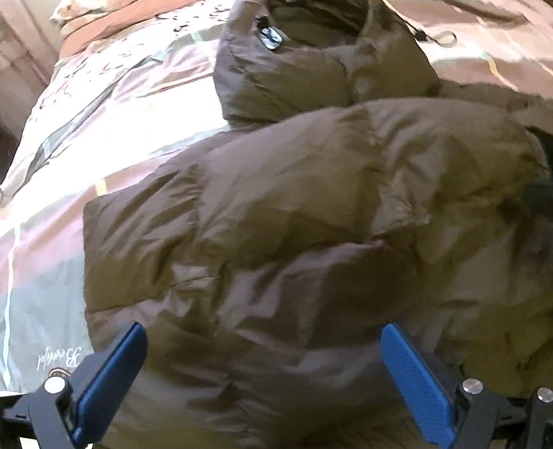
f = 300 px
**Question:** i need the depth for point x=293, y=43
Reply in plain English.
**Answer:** The picture puts point x=293, y=43 at a depth of 28.4 cm.

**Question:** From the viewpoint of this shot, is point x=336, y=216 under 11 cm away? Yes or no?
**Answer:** no

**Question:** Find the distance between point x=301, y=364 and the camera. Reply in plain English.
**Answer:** Measured from the camera, point x=301, y=364 is 14.9 cm away.

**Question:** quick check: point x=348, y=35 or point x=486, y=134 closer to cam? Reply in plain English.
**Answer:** Measured from the camera, the closer of point x=348, y=35 and point x=486, y=134 is point x=486, y=134.

